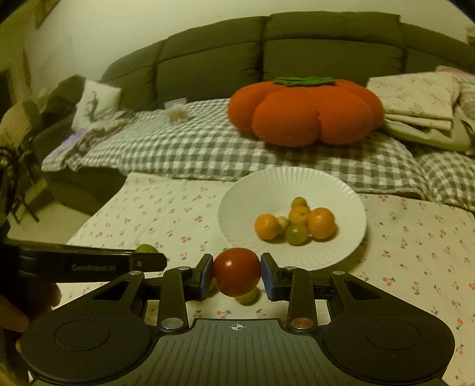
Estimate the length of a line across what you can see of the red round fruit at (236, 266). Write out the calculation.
Actual size ≈ 3.0 cm
Opposite edges: (236, 247), (236, 296)
Size in the image = 296 - 247 = 49 px
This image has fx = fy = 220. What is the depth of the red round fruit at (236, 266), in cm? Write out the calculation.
Distance from the camera = focal length · actual size / size in the image = 220 · 3.0 / 49 = 13.5 cm
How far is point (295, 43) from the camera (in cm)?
70.0
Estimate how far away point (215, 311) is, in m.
0.242
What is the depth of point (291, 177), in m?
0.379
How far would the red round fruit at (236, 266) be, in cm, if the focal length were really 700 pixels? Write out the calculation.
Distance from the camera = focal length · actual size / size in the image = 700 · 3.0 / 49 = 42.9 cm
